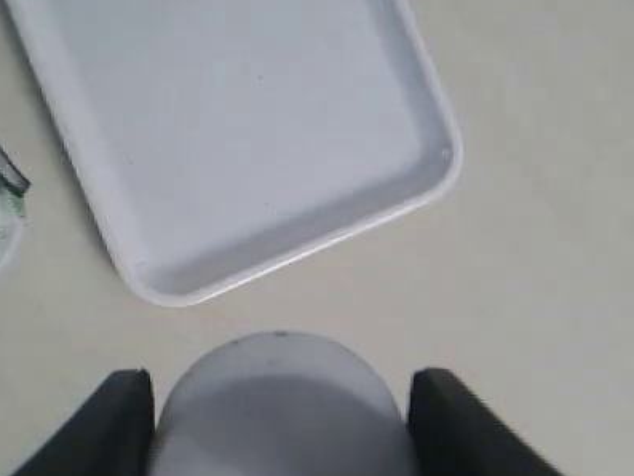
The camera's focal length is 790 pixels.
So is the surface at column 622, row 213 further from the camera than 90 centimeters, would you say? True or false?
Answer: False
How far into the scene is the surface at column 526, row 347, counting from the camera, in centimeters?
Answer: Approx. 43.8 centimeters
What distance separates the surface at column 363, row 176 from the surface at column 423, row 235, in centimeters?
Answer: Approx. 4.6 centimeters
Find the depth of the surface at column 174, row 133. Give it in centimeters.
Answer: Approx. 39.1 centimeters
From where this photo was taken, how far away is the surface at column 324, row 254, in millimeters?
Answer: Approx. 410 millimeters
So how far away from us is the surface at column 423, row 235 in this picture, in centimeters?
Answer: Approx. 42.6 centimeters
